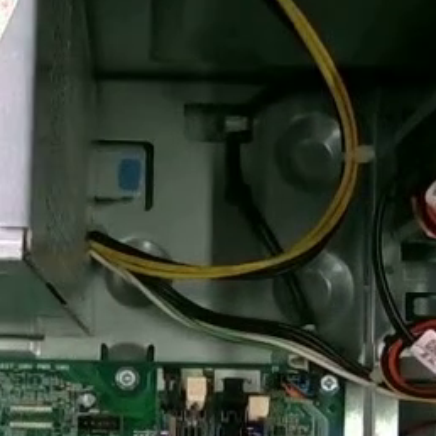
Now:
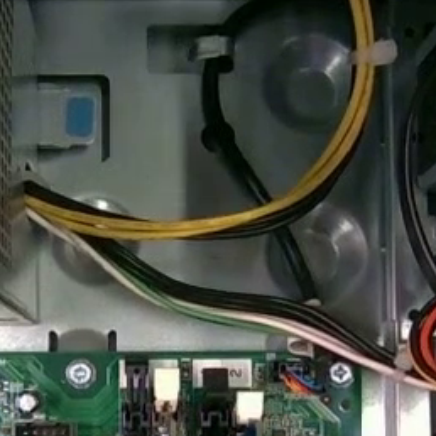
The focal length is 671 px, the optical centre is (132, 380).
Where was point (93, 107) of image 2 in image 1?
[140, 167]
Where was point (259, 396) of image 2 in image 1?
[266, 399]
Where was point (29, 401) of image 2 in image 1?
[90, 399]
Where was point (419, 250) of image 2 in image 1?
[384, 297]
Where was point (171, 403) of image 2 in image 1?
[199, 403]
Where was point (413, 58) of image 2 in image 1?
[392, 138]
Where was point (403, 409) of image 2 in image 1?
[377, 413]
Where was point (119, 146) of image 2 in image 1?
[159, 198]
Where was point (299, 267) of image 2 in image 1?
[299, 299]
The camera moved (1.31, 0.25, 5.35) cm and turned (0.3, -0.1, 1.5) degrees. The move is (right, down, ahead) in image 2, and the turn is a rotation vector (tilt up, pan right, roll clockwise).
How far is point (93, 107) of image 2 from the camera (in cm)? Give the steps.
Same point in image 1: (140, 167)
Lens distortion: small
Corrected for the turn = (140, 167) rotated by (-0.3, 0.1, -1.5) degrees = (136, 171)
Shift in y = 171 - 107 = 64 px
Pixels from centre = 171 - 380 = -209 px
Depth = (focal length · move down - pixels from centre · move ahead) / shift = (671 · 0.25 - (-209) · 5.35) / 64 = (167.75 - (-1118.15)) / 64 = 1285.9 / 64 = 20.1 cm
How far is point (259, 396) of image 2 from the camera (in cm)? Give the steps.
Same point in image 1: (266, 399)
Lens distortion: small
Corrected for the turn = (266, 399) rotated by (-0.3, 0.1, -1.5) degrees = (268, 399)
Shift in x = 268 - 259 = 9 px, too small to triangulate
Depth ≈ 16.8 cm
